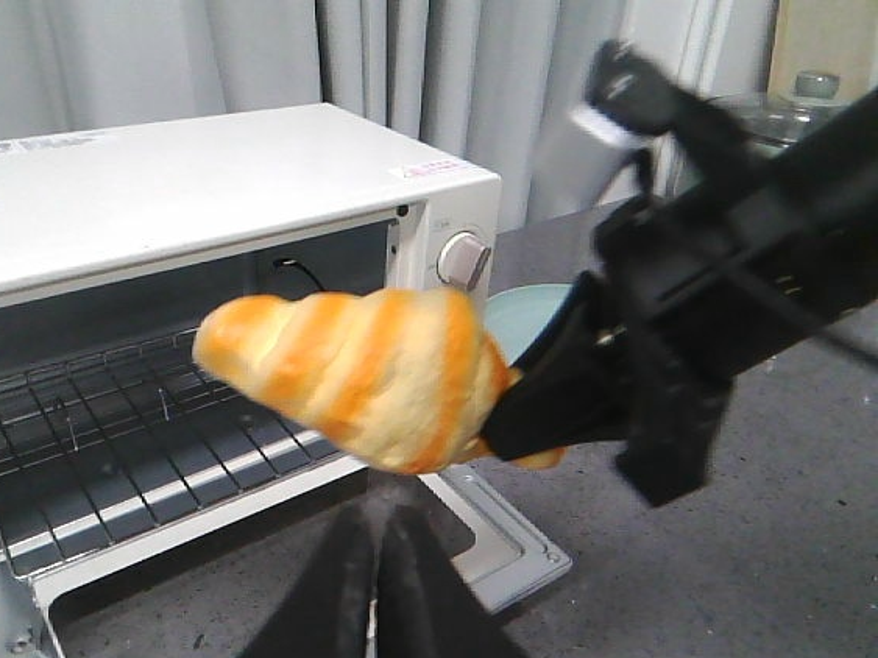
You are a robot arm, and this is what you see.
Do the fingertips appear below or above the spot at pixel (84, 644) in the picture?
above
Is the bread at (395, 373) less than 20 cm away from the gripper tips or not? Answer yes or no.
yes
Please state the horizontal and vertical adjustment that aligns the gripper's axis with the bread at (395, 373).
0.8 cm right and 3.5 cm down
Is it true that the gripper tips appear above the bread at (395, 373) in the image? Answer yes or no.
no
